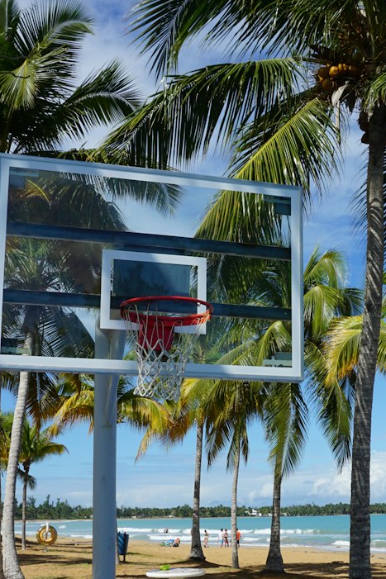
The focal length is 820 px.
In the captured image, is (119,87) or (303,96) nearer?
(303,96)

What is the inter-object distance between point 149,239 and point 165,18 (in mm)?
5386

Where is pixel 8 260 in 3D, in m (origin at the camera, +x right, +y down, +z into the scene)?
(-1.41, -0.21, 6.50)

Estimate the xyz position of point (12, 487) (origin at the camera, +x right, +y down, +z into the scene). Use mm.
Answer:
(-3497, 3865, 15970)

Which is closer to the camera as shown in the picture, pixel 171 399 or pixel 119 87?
pixel 171 399

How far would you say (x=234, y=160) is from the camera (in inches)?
450

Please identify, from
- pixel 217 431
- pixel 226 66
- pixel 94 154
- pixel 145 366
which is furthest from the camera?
pixel 217 431

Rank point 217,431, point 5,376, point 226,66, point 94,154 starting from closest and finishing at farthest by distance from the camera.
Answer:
point 226,66 → point 94,154 → point 5,376 → point 217,431

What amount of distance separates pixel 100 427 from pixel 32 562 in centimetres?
2151

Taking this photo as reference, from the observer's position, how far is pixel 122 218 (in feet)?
22.4

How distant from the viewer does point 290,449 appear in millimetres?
20741

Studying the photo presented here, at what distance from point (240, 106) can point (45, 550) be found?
27679mm

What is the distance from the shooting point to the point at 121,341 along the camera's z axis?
6.51m

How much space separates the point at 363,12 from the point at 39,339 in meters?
6.58

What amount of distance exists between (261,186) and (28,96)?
7.66 m

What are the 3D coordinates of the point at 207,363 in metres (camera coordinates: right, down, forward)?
(0.12, 0.62, 6.77)

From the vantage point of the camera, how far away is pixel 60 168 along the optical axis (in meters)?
6.65

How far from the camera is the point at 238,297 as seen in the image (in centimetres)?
786

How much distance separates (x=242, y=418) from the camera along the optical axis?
75.0ft

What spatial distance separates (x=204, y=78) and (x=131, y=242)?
4.76 meters

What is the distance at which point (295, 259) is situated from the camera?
7.22 metres

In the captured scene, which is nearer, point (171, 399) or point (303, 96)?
point (171, 399)

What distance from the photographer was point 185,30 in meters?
11.2
